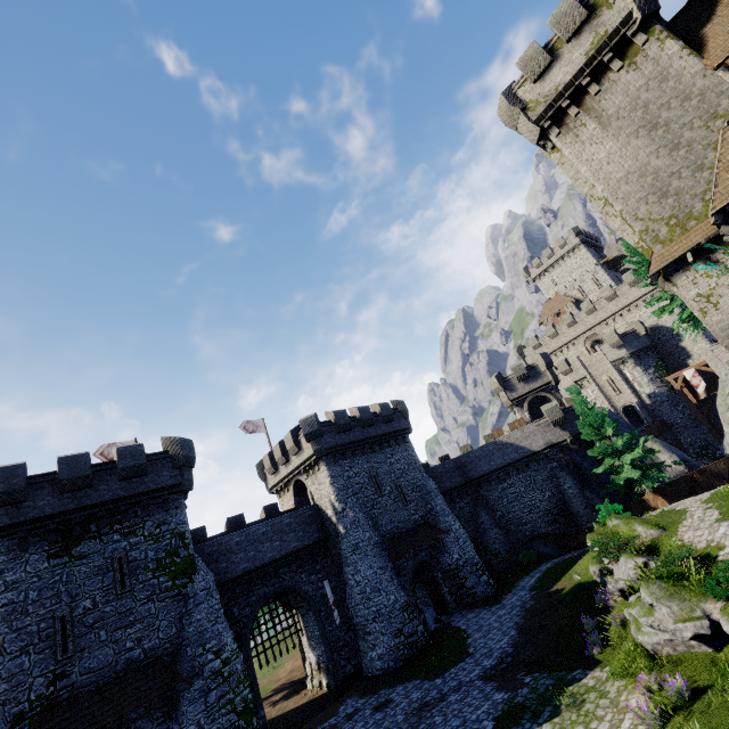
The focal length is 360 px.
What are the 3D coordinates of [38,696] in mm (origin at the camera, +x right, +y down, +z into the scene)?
(-13472, 13707, 15047)

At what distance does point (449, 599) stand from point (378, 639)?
23.5 feet

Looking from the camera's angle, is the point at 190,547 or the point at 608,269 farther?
the point at 608,269

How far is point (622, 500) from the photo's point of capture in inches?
1202

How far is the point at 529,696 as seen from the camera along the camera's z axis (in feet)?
44.8

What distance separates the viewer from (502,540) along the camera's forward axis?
33750 millimetres

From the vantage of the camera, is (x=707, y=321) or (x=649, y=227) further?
(x=649, y=227)

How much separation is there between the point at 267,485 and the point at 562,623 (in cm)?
2534

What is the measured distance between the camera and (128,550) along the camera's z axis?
19047 millimetres

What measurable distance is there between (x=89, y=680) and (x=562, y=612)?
22914 mm

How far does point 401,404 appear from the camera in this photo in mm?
35156

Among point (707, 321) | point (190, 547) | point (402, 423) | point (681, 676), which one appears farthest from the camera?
point (402, 423)

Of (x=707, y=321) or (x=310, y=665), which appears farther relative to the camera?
(x=310, y=665)

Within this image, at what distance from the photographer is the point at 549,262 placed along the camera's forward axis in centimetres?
6712

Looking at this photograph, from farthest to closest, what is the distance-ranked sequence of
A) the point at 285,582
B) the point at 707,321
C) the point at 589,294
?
1. the point at 589,294
2. the point at 285,582
3. the point at 707,321

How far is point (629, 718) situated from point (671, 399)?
43.8 meters

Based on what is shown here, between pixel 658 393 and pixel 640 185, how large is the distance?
35445mm

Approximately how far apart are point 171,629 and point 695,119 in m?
35.0

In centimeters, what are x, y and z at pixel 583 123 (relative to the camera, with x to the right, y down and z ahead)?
(1209, -1328, 2009)

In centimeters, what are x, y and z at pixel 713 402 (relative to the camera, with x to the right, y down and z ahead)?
(3909, 427, 4081)

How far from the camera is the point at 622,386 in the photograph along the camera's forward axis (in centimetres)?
4625

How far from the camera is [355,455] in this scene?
98.2 ft

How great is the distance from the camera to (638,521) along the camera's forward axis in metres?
19.8
